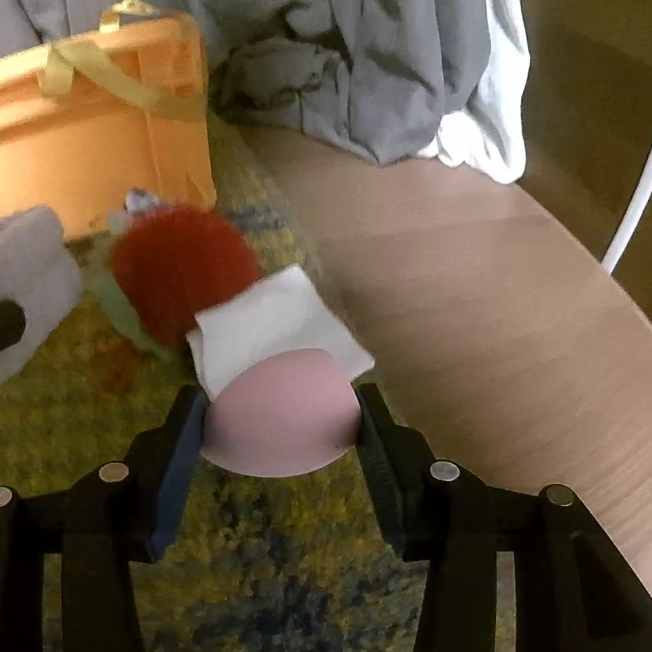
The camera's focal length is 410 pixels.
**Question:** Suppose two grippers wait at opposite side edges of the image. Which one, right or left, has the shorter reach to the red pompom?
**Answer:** left

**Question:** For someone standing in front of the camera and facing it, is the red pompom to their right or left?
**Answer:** right

